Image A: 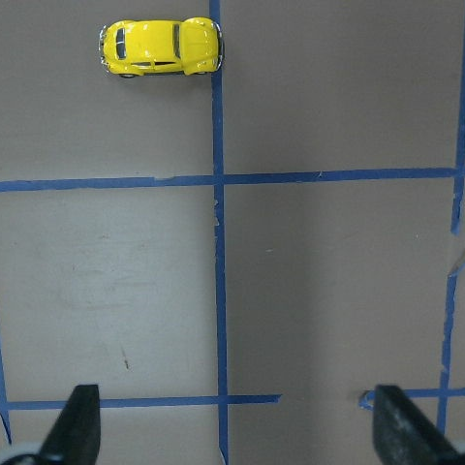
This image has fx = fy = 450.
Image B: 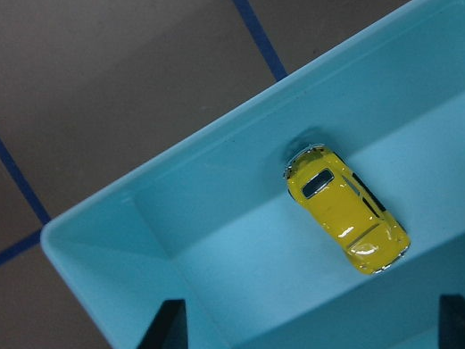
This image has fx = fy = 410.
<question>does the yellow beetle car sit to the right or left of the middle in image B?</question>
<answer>Right</answer>
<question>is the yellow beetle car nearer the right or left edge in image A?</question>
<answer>Left</answer>
